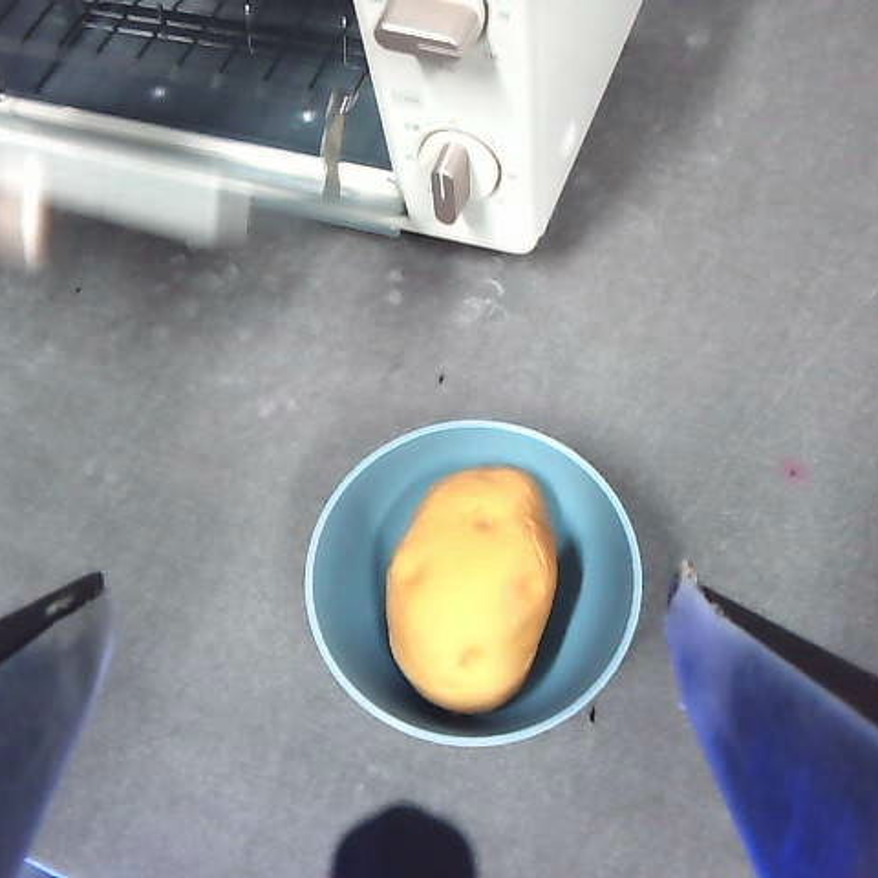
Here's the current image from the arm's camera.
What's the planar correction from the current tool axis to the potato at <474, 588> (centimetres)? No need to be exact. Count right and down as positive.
3, 8

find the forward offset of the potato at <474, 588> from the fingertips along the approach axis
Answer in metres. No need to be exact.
0.14

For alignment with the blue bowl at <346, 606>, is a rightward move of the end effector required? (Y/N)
N

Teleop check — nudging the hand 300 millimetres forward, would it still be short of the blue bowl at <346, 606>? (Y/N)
N

